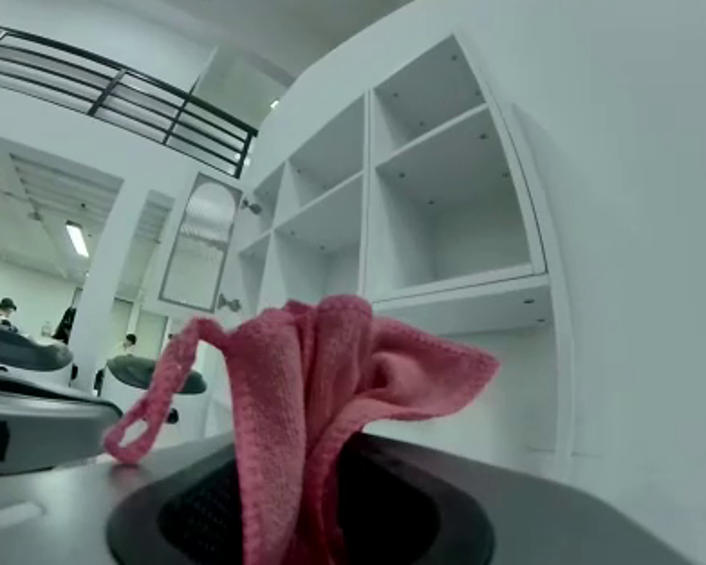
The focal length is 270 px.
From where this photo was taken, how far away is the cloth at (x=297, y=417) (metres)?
Roughly 0.080m from the viewpoint.
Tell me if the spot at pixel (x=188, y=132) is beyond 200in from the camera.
no
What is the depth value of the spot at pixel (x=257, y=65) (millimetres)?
3096mm or so.
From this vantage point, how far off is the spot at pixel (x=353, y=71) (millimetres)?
Roughly 1390mm.
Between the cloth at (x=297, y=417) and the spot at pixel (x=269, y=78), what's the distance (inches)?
Straight line: 178.4in.
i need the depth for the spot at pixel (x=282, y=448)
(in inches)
The spot at pixel (x=282, y=448) sits about 2.9in away.
